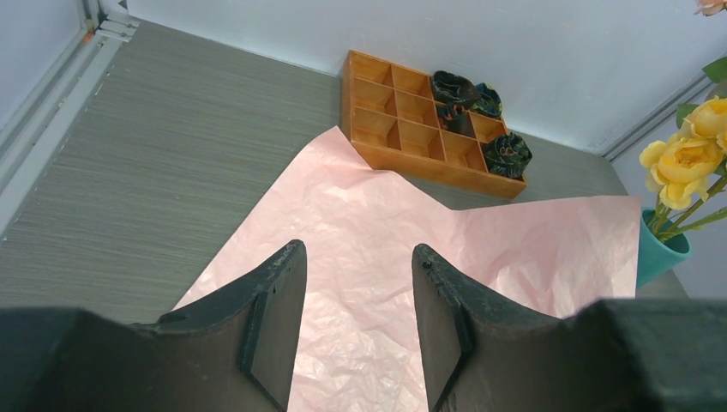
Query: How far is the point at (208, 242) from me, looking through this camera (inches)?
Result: Approximately 17.5 inches.
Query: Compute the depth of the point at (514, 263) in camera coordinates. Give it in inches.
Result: Around 19.8 inches.
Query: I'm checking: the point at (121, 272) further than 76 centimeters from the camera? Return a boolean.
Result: false
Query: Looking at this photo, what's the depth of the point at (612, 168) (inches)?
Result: The camera is 36.9 inches from the point at (612, 168).
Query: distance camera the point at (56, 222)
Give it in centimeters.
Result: Roughly 39.7 centimeters from the viewpoint.
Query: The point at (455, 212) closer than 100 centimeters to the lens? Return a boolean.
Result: true
